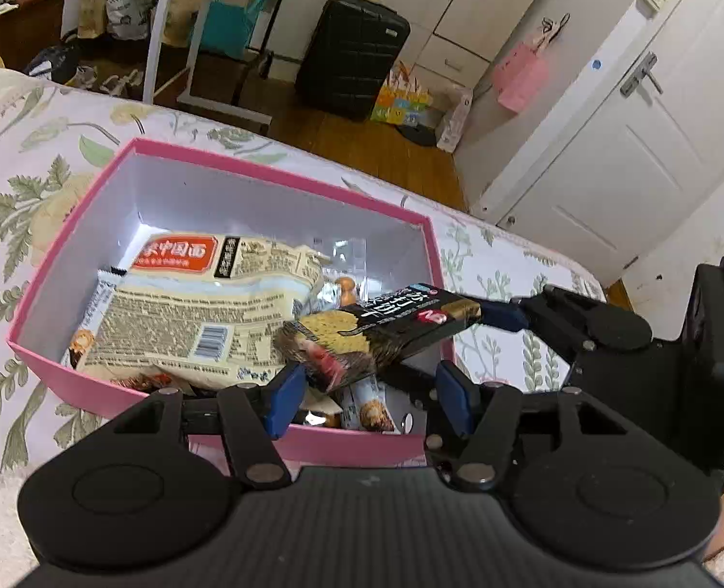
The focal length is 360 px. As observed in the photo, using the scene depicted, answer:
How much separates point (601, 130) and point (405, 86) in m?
0.899

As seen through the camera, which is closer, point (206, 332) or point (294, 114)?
point (206, 332)

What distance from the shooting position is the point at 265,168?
0.275 meters

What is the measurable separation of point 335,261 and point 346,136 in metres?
1.266

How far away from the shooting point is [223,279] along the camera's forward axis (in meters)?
0.229

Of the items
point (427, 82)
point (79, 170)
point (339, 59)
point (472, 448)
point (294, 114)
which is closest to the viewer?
point (472, 448)

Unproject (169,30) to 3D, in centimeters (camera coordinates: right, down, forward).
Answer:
(-74.2, -100.0, 94.6)

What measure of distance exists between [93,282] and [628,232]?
187.1 cm

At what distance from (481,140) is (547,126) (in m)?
0.413

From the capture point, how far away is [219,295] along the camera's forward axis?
218 millimetres

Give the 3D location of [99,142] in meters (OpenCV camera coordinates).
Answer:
(-0.339, -0.191, 0.341)

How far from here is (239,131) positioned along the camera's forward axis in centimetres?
46.8

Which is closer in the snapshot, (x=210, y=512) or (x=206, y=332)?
(x=210, y=512)

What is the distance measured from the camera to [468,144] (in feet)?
5.039

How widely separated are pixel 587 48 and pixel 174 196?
133.2cm

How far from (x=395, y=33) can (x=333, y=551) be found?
151.6 cm

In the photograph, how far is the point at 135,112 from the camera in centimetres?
39.8

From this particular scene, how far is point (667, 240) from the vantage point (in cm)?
129.9

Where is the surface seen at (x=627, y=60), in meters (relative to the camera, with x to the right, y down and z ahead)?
(0.907, -0.794, 0.774)

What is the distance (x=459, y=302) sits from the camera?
214mm

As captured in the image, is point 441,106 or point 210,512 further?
point 441,106

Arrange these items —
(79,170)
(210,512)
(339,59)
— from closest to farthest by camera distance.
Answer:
(210,512)
(79,170)
(339,59)

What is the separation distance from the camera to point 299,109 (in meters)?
1.374
